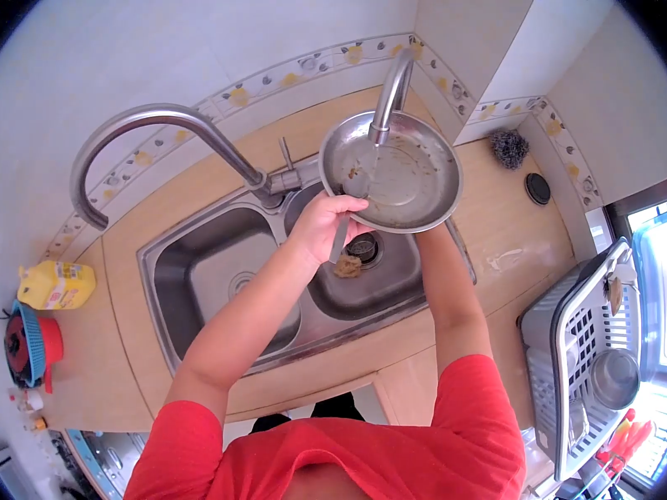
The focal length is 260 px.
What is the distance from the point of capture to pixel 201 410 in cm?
19.3

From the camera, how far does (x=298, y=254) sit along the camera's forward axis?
0.980 feet

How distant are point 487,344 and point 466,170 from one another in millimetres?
385

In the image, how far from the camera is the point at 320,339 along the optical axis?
1.523 ft

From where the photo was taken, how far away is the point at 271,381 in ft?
1.464

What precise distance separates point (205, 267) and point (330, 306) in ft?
1.183

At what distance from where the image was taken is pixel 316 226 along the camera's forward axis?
296mm

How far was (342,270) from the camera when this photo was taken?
59.9cm

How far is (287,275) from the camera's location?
0.298 metres

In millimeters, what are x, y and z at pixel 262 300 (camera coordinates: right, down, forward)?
(-84, 59, 289)

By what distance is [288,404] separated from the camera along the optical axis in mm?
436

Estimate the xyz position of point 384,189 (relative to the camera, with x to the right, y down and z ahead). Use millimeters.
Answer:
(75, -89, 362)

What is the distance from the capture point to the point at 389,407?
417 mm

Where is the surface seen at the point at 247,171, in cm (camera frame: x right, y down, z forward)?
(-13.6, -12.6, 37.8)
